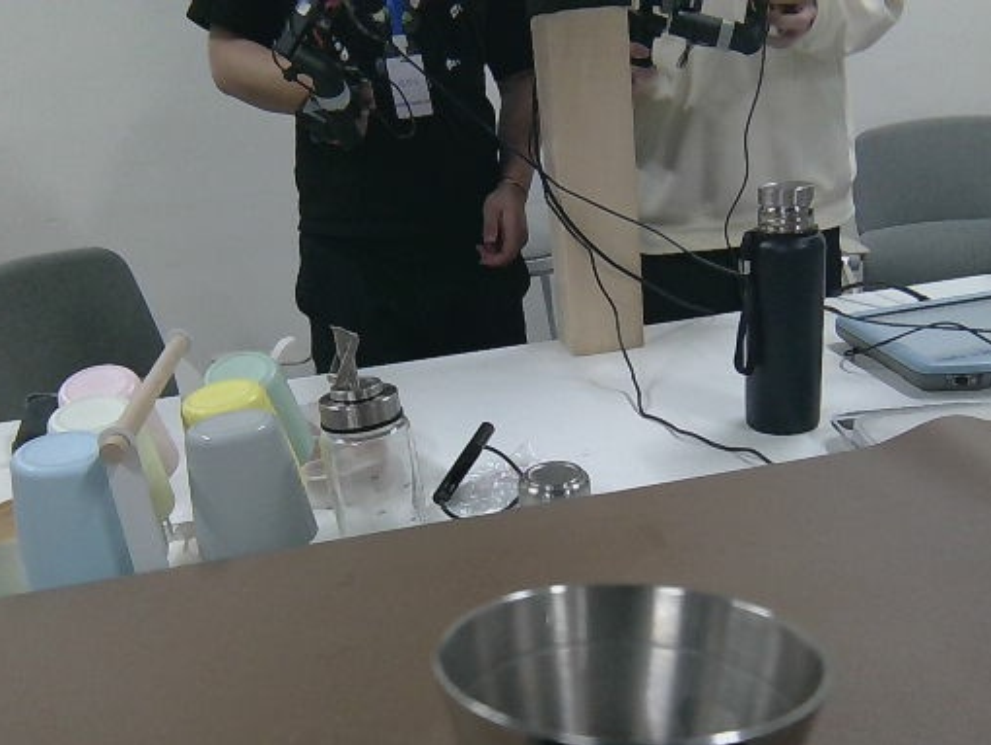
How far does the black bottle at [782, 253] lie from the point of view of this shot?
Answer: About 78.8 centimetres from the camera.
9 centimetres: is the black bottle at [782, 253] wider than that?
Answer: no
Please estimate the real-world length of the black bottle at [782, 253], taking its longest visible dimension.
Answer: 22.5 centimetres.
